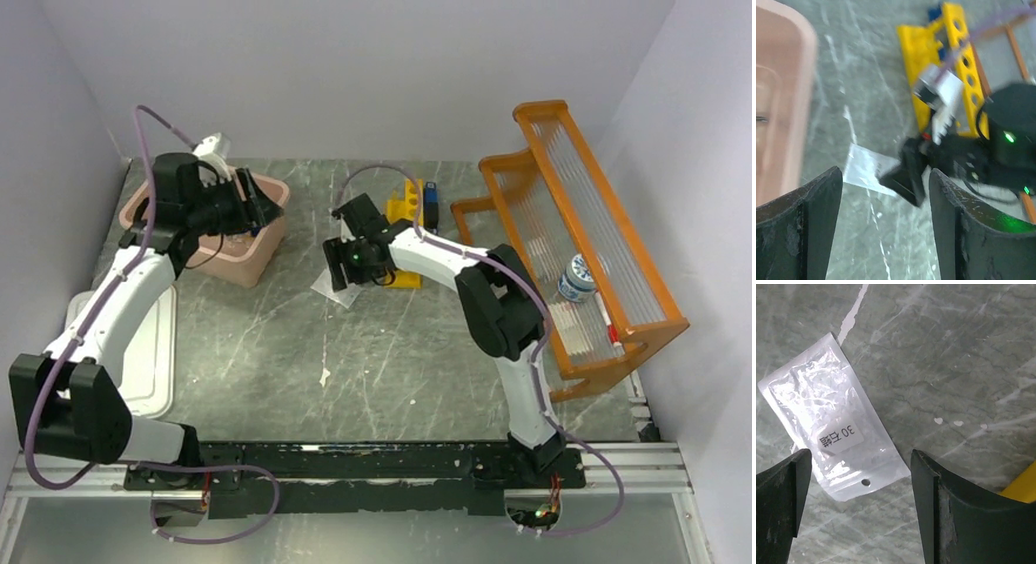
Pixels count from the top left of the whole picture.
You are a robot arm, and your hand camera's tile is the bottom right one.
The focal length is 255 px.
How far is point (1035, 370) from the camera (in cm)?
12.3
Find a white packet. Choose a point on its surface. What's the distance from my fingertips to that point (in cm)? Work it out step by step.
Where the fingertips would meet: pixel (860, 455), depth ≈ 14.9 cm
White packet: pixel (834, 441), depth ≈ 16.2 cm
Ahead = object depth - fingertip depth = 16.2 - 14.9 = 1.3 cm
Right of the fingertips ≈ -1.7 cm
Down from the fingertips ≈ -0.7 cm
Distance = √(ahead² + right² + down²) = √(1.3² + (-1.7)² + (-0.7)²) = 2.3 cm
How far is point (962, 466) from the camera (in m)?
0.149
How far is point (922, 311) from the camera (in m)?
0.125
